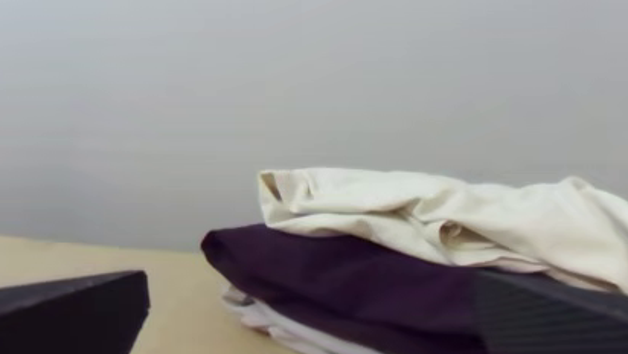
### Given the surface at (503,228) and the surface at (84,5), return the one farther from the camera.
surface at (84,5)

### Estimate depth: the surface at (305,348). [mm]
376

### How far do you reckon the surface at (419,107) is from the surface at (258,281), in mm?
373

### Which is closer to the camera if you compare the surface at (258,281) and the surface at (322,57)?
surface at (258,281)

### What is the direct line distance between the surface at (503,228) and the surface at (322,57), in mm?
400

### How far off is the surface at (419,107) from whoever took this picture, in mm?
663

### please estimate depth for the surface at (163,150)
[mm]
685

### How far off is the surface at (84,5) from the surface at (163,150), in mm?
233

